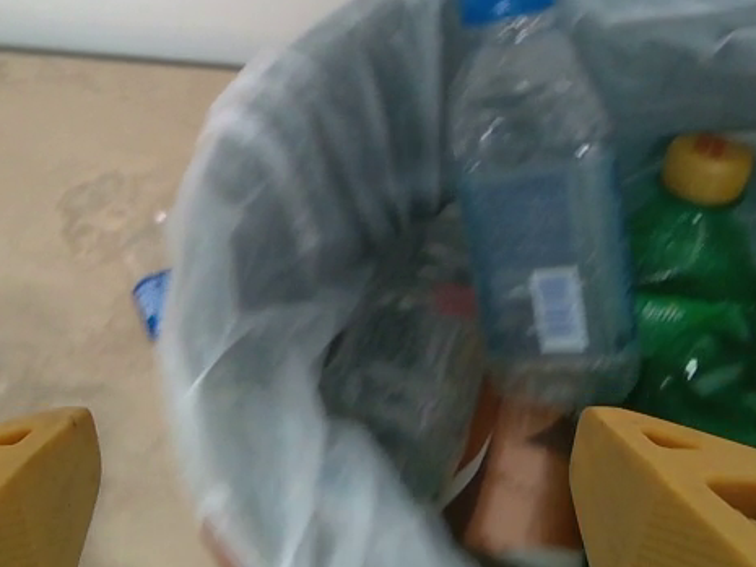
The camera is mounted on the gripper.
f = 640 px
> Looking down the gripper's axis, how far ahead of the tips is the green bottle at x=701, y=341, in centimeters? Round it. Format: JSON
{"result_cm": 12}
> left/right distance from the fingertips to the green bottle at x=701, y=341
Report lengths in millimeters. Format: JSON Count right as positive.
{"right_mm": 136}
